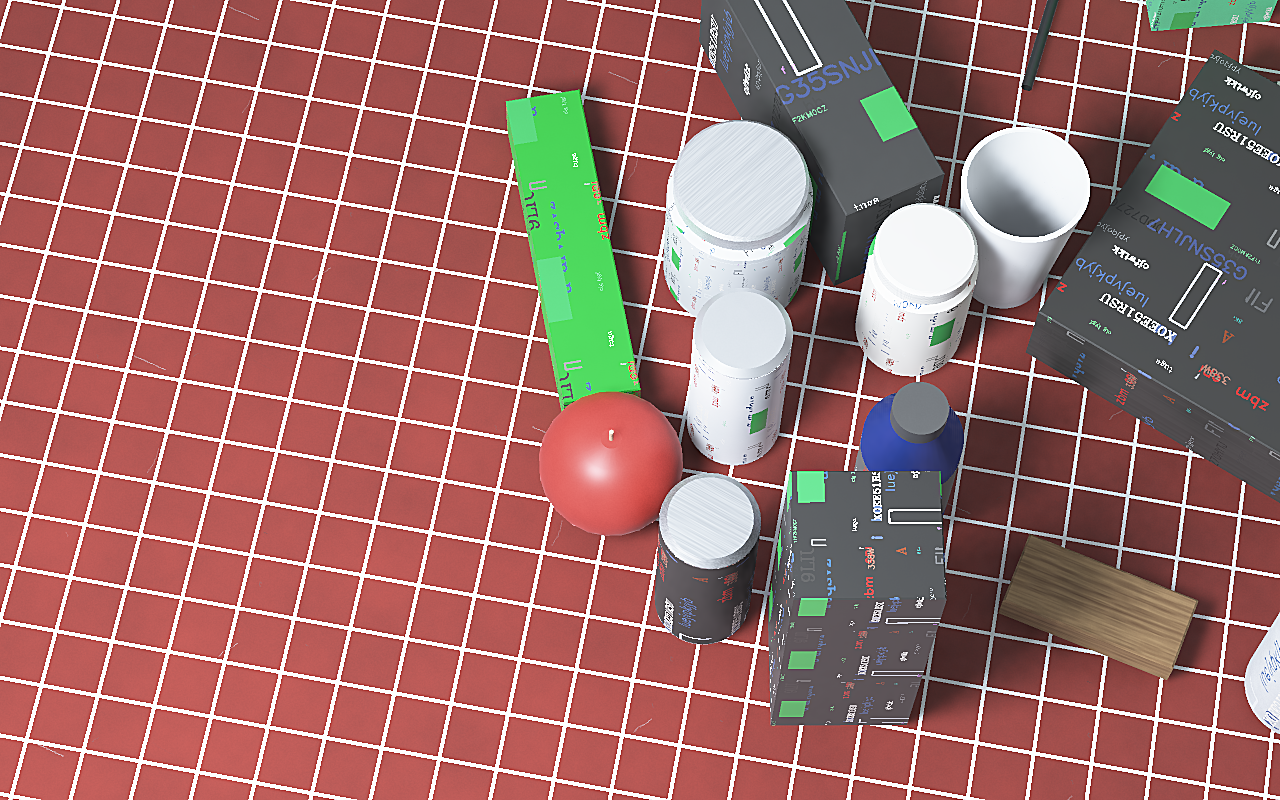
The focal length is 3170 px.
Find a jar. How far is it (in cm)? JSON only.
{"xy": [917, 289], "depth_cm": 171.6}
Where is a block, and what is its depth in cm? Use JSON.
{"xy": [1098, 607], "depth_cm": 174.4}
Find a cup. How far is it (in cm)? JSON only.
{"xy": [1024, 203], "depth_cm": 181.9}
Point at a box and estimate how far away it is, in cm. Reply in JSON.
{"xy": [855, 596], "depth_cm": 154.2}
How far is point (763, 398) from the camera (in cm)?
170.9
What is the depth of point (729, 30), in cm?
182.4
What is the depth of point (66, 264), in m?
1.839
